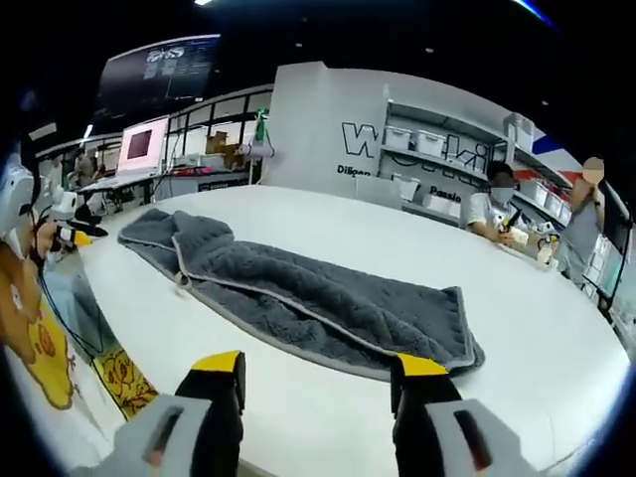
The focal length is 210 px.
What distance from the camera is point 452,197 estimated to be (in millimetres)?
2277

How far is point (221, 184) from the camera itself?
2.364 metres

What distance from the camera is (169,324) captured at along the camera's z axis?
17.7 centimetres

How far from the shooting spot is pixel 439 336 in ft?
0.651

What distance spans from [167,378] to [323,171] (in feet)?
9.635

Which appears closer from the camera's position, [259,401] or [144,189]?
[259,401]

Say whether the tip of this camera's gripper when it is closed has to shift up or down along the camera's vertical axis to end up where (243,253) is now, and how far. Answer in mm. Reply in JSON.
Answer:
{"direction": "up", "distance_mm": 58}

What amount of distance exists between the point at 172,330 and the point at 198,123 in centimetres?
549.0

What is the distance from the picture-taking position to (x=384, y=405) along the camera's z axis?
0.445 ft

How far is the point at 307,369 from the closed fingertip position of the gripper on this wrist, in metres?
0.065

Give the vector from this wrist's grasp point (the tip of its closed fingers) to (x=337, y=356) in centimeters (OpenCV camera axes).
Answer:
(0.5, 3.8, 5.1)

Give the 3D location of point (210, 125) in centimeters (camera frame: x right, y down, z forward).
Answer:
(-246.3, -294.2, 358.2)

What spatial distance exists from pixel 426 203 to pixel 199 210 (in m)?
2.202

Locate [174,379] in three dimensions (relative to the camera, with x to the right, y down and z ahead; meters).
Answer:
(-0.123, 0.105, 0.123)

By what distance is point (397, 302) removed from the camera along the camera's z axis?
255 mm

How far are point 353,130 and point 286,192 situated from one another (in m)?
1.947

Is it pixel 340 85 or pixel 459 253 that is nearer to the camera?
pixel 459 253

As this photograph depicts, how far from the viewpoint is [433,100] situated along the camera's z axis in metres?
1.886

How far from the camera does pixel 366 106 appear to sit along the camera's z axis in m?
2.239

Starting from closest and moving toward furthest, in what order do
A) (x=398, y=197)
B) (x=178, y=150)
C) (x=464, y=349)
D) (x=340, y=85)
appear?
(x=464, y=349), (x=398, y=197), (x=340, y=85), (x=178, y=150)

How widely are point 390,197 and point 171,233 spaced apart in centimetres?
158.8

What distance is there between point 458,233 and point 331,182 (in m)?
2.174

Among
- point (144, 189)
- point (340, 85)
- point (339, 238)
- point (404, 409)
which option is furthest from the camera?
point (340, 85)

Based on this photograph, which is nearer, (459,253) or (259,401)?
(259,401)

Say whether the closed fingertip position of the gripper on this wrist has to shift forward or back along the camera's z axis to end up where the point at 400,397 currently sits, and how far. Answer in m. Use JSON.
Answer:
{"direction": "back", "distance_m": 0.057}

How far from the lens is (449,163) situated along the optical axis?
166.3cm

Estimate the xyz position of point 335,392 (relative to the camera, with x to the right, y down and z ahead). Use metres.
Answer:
(0.013, 0.114, 0.148)
